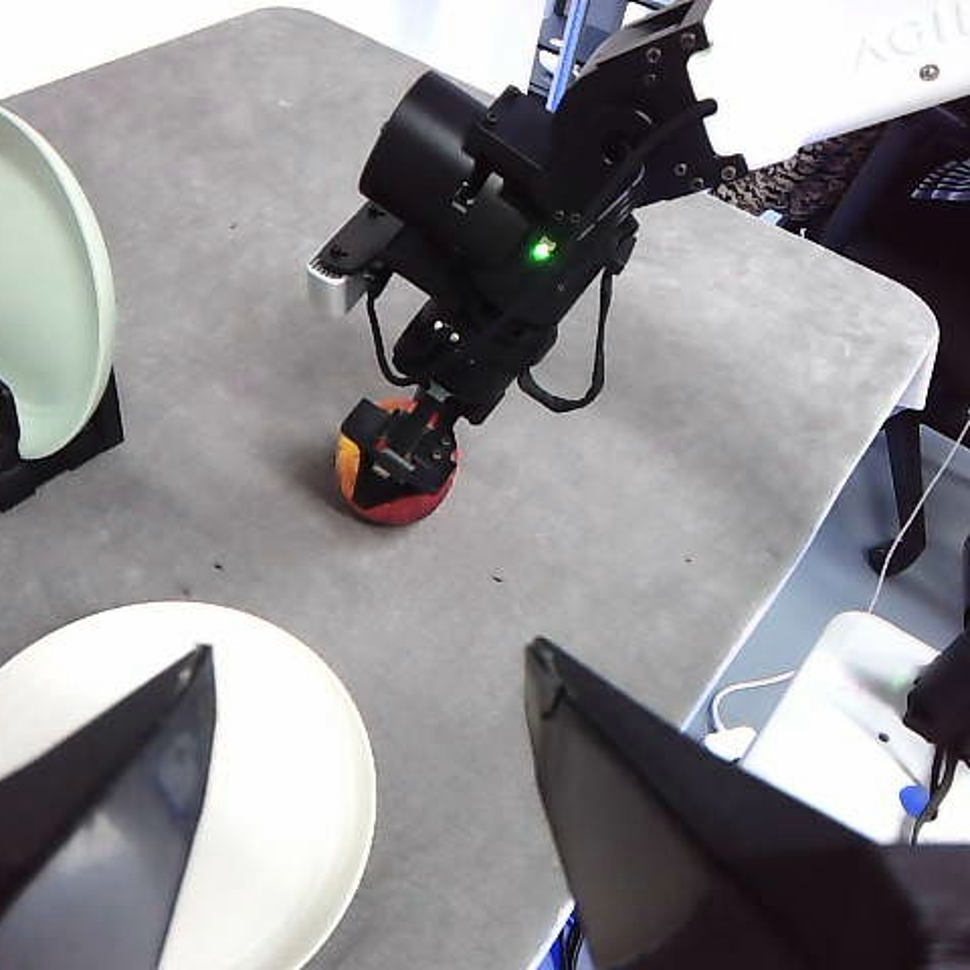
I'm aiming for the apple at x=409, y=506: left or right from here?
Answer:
Right.
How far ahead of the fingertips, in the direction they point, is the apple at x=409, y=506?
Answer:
38.3 cm.
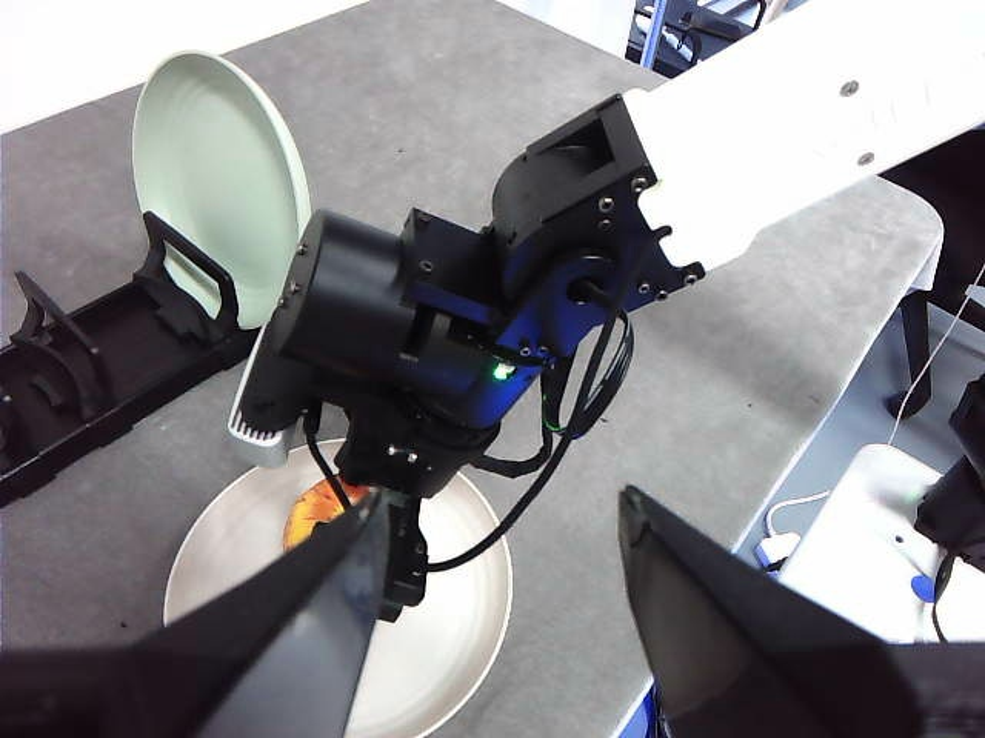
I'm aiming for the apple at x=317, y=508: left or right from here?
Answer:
Left.
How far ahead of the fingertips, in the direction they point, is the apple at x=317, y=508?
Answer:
26.2 cm.
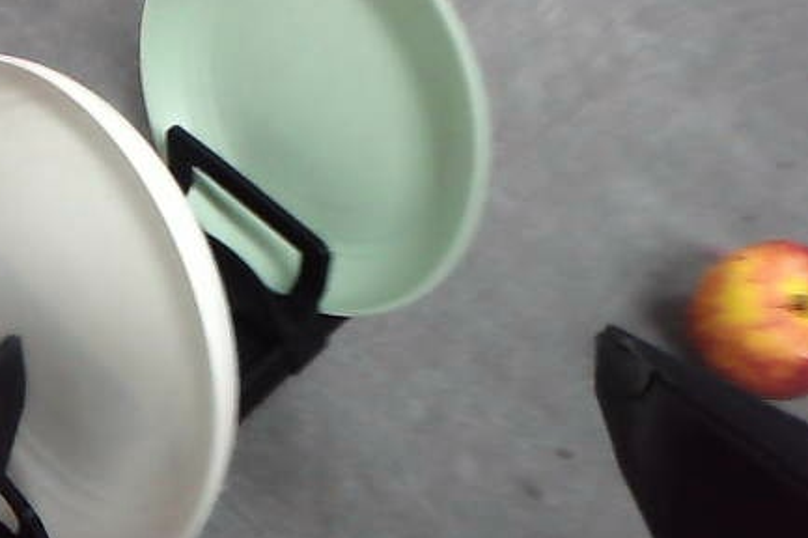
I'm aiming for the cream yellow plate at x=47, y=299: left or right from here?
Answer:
Left.
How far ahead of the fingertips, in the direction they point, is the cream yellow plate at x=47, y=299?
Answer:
18.9 cm.
